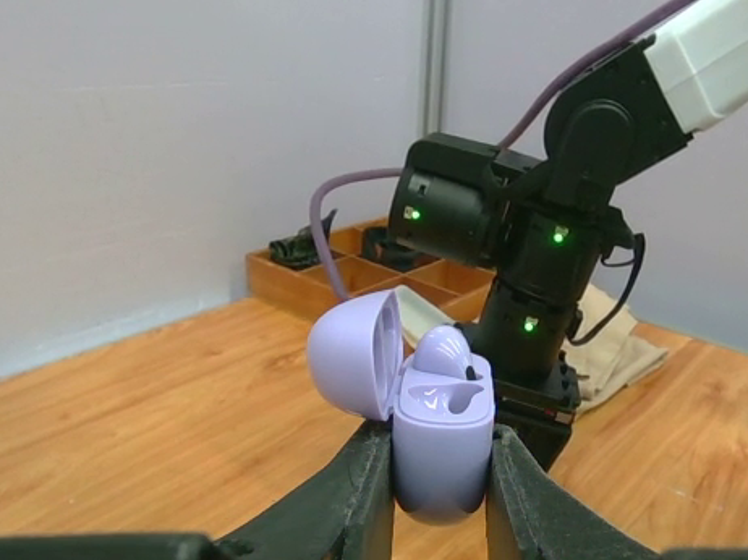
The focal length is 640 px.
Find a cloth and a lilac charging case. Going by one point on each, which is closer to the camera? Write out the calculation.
Cloth: at (616, 358), depth ~ 62.6 cm
Lilac charging case: at (439, 410), depth ~ 12.3 cm
Comparison: 12.3 < 62.6
Closer: lilac charging case
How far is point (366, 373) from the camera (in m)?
0.12
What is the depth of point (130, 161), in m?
0.63
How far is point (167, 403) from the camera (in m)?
0.55
